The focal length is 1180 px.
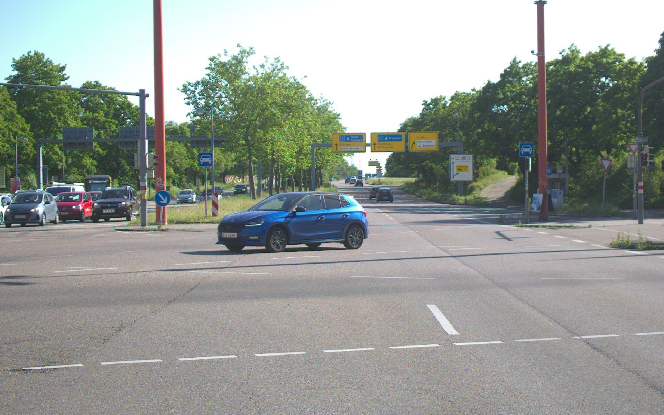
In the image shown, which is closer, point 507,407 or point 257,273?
point 507,407

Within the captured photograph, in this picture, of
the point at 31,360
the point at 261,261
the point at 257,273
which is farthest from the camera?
the point at 261,261

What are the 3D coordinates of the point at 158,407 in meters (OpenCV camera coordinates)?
(-1.23, 1.45, 8.49)

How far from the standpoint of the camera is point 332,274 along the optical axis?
20624 mm

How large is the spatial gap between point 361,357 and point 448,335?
5.49 feet

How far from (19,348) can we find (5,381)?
6.32 feet

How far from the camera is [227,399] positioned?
8935 mm

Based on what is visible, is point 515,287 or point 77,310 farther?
point 515,287

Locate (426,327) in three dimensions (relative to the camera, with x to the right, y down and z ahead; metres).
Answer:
(1.08, 1.38, 13.24)

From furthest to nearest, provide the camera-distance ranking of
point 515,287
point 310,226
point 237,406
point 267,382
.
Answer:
point 310,226
point 515,287
point 267,382
point 237,406

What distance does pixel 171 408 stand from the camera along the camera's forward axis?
8507 mm

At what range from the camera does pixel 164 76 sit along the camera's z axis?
157 feet

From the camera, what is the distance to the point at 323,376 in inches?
388

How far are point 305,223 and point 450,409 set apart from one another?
20.0m

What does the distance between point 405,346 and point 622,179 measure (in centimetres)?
6880

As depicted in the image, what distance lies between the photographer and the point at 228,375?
32.8ft

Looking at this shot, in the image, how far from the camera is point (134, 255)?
88.4 feet

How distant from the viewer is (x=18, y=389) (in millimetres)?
9225

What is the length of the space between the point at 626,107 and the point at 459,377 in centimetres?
6500

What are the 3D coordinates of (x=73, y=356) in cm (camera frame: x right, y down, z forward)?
(-240, 142, 1112)

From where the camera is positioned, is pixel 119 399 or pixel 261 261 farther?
pixel 261 261

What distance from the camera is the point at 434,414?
8293mm

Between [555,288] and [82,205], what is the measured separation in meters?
41.8
